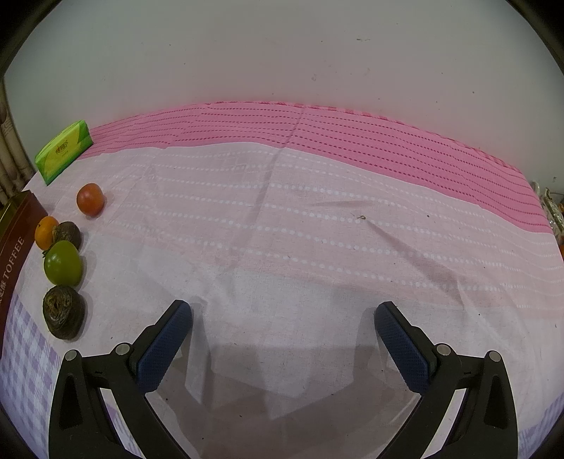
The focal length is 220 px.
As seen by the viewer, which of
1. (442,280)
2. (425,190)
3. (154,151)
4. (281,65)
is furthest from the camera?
(281,65)

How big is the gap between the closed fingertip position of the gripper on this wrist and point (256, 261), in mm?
29

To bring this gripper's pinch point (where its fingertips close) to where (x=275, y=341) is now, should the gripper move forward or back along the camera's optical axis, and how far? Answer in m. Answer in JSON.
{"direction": "back", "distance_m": 0.027}

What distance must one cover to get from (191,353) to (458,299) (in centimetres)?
17.2

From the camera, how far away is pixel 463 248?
136 mm

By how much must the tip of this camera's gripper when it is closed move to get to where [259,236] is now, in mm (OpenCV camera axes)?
(-17, -38, 11)

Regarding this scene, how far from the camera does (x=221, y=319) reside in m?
0.108

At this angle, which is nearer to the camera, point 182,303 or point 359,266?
point 182,303

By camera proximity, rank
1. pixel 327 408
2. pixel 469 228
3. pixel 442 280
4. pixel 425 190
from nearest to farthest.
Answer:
pixel 327 408 → pixel 442 280 → pixel 469 228 → pixel 425 190

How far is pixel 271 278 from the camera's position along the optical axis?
4.86 inches

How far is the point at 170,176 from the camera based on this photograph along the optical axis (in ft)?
0.609

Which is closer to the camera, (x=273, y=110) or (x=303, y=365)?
(x=303, y=365)

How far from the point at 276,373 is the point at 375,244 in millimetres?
100

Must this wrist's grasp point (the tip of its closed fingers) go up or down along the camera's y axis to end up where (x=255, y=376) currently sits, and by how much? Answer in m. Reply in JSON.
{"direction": "down", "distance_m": 0.031}

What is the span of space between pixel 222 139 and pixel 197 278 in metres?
0.168

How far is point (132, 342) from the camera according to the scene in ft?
0.317

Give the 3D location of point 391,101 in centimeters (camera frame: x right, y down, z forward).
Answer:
(16.2, -20.7, 24.9)

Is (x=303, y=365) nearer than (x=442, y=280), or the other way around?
(x=303, y=365)

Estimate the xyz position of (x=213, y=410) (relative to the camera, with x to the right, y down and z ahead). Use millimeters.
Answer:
(-34, 84, 79)

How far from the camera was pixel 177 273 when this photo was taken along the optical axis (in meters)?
0.125

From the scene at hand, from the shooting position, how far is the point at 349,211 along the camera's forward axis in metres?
0.154

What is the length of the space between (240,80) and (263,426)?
0.394 m

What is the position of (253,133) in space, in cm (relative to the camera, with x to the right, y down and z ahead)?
(-3.4, -12.1, 22.7)

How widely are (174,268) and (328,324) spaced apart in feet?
0.328

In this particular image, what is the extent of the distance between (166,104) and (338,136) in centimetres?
32.6

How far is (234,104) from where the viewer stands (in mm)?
287

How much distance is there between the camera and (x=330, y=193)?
0.539 feet
